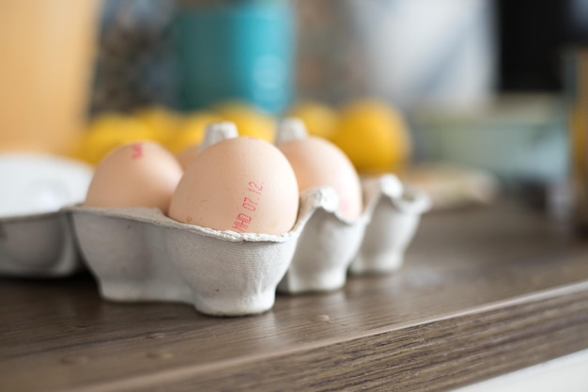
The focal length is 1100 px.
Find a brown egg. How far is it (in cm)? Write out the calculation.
Pixel: (239, 189)
Endpoints: (176, 191), (297, 187)
Apparent span = sqrt((297 - 176)^2 + (191 - 187)^2) = 121 px
Real span: about 4.4 cm
Distance = focal length * real span / apparent span = 1100 * 4.4 / 121 = 40.0 cm
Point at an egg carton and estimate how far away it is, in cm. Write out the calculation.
Pixel: (245, 257)
Endpoints: (87, 265), (414, 228)
Apparent span = sqrt((414 - 87)^2 + (265 - 228)^2) = 329 px
Real span: about 12.9 cm
Distance = focal length * real span / apparent span = 1100 * 12.9 / 329 = 43.1 cm
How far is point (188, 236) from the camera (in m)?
0.402
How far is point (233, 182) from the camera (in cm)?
39.7
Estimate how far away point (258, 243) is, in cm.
39.7
